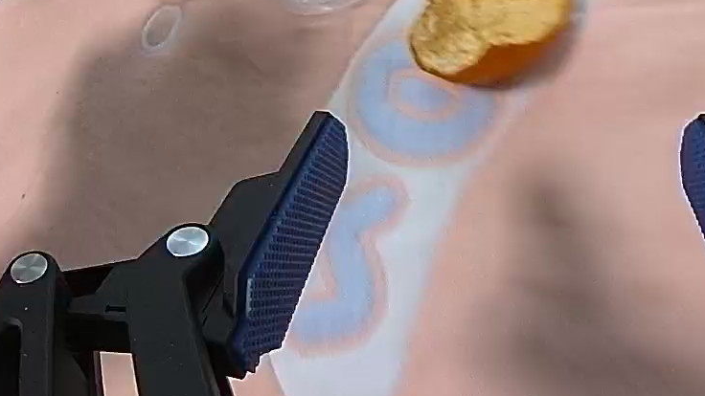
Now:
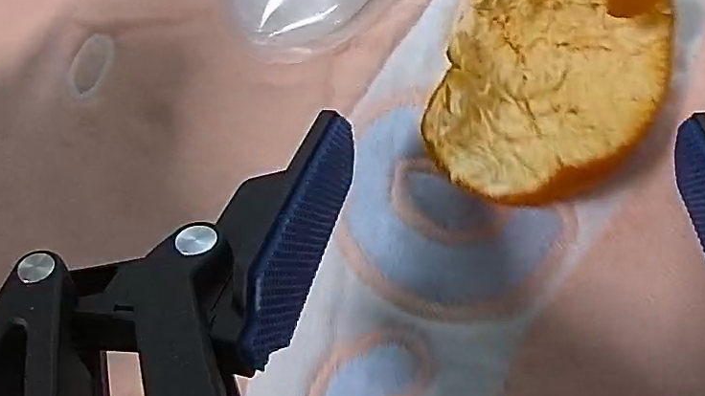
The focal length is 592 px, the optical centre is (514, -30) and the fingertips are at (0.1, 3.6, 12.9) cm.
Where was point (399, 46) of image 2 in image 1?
[396, 2]
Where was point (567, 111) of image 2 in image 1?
[503, 35]
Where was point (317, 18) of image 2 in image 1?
out of view
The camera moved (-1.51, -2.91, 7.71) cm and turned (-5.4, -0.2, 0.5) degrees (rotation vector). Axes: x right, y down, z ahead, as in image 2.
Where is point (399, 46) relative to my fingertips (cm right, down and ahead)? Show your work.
Match in image 1: (396, 2)
Lens distortion: small
With the camera's turn undone = (396, 2) rotated by (5.4, 0.2, -0.5) degrees = (398, -53)
Shift in y = -53 - 46 = -99 px
Pixels from centre = -53 - (-30) = -23 px
Depth = (focal length × move down - pixels from centre × move ahead) / shift = (592 × (-2.91) - (-23) × 7.71) / (-99) = (-1722.72 - (-177.33)) / (-99) = -1545.39 / (-99) = 15.6 cm
Right of the camera = (x - centre x) × depth / focal length = (399 - 514) × 15.6 / 592 = -3.0 cm
Down from the camera = (y - centre y) × depth / focal length = (46 - (-30)) × 15.6 / 592 = 2.0 cm
From the fingertips = (right, down, depth) - fingertips = (-3.0, 2.0, 15.6) - (0.1, 3.6, 12.9) = (-3.1, -1.6, 2.7) cm
Between the fingers? no
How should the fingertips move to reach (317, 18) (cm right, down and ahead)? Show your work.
Match in image 1: out of view, so can't triangulate
Estimated depth ≈ 16.4 cm
Right of the camera ≈ -5.7 cm
Down from the camera ≈ 1.4 cm
From the fingertips = (right, down, depth) - fingertips = (-5.7, 1.4, 16.4) - (0.1, 3.6, 12.9) = (-5.8, -2.2, 3.5) cm
Between the fingers? no
